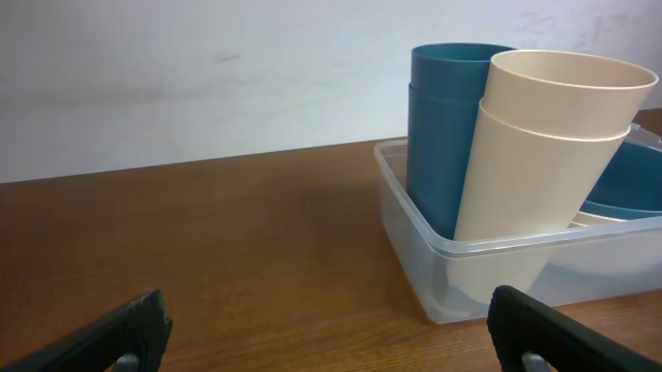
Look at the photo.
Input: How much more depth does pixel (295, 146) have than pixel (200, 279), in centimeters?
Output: 28.5 centimetres
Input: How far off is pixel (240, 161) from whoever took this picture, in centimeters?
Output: 59.5 centimetres
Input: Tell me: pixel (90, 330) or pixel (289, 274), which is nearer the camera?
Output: pixel (90, 330)
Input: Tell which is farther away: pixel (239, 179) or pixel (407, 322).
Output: pixel (239, 179)
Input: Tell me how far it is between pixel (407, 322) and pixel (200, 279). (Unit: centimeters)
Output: 21.2 centimetres
